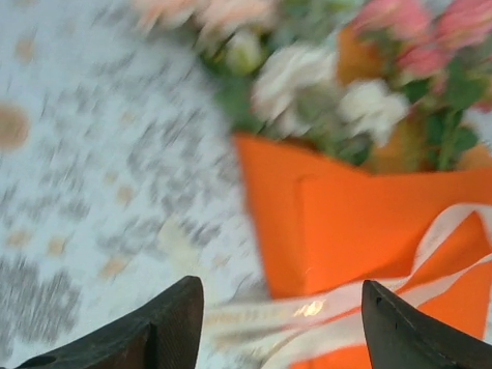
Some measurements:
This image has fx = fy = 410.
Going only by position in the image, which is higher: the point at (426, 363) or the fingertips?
the fingertips

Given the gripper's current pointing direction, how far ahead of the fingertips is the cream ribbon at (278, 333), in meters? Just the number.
0.088

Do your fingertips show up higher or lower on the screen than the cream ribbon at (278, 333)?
higher

